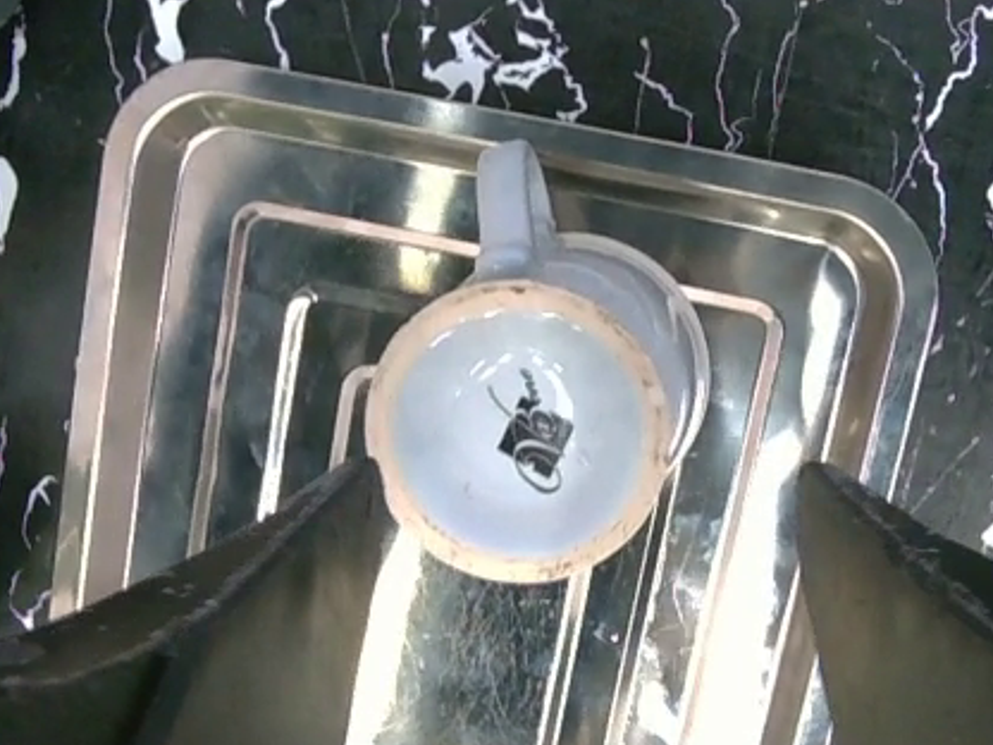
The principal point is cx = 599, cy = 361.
Hey, could you tell me where the mug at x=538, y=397 sits relative to the gripper camera? Give me x, y, z in centimeters, with the axes defined as x right, y up, z backward.
(-1.3, -0.8, -20.1)
